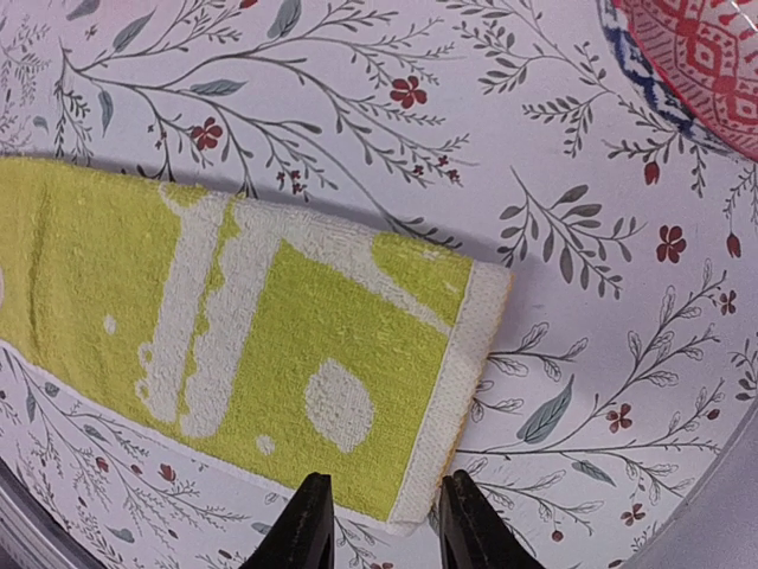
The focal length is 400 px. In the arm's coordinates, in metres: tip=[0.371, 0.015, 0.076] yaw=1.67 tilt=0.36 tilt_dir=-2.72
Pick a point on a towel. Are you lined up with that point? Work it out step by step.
Towel: at (280, 343)
Where the gripper would land: (404, 398)
Offset right in the image ~ -0.051 m
Offset up in the image ~ 0.021 m
Image right, in the arm's axes = (cos(yaw), sin(yaw)) = (cos(1.67), sin(1.67)) = (-0.099, 0.995)
Image up, in the arm's axes = (-sin(yaw), cos(yaw)) = (-0.995, -0.099)
Move = offset right * image right + offset up * image up = -0.051 * (-0.099, 0.995) + 0.021 * (-0.995, -0.099) = (-0.016, -0.053) m
New position = tip + move = (0.371, 0.015) + (-0.016, -0.053) = (0.355, -0.038) m
Length of the move = sqrt((-0.016)**2 + (-0.053)**2) = 0.055 m
Lined up (within 0.02 m)? 0.055 >= 0.02, so no
